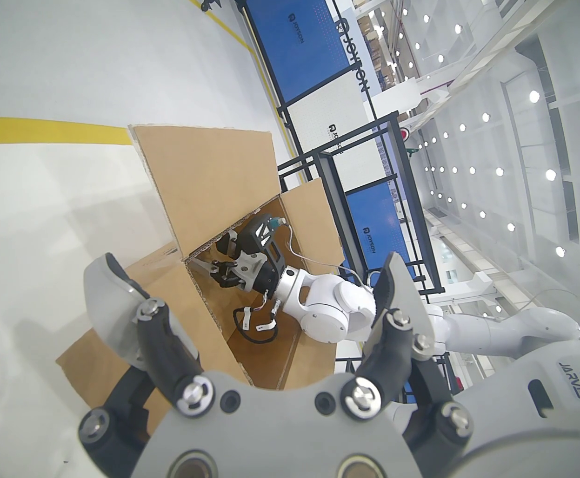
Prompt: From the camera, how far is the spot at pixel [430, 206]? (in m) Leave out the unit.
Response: 6.04

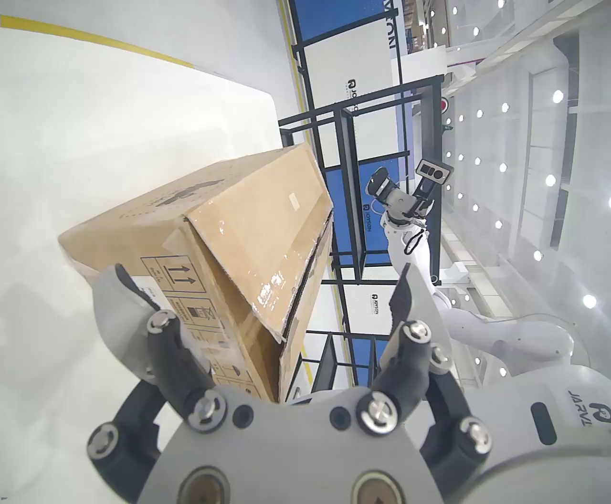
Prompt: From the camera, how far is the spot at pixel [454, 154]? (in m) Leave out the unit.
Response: 4.64

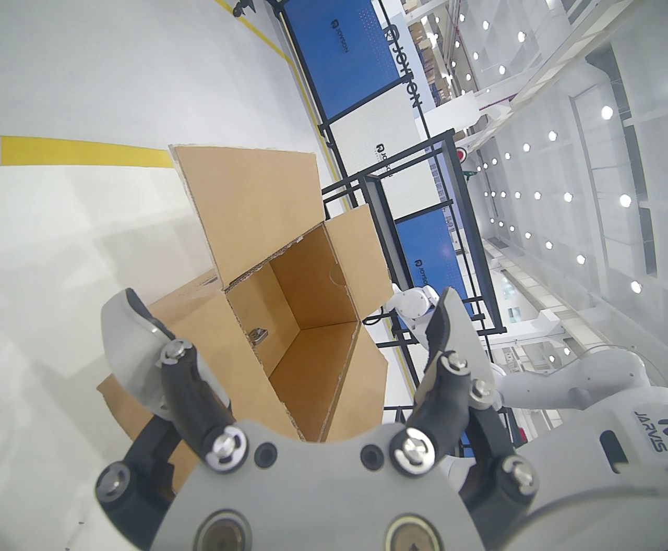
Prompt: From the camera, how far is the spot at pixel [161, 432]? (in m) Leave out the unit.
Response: 0.08

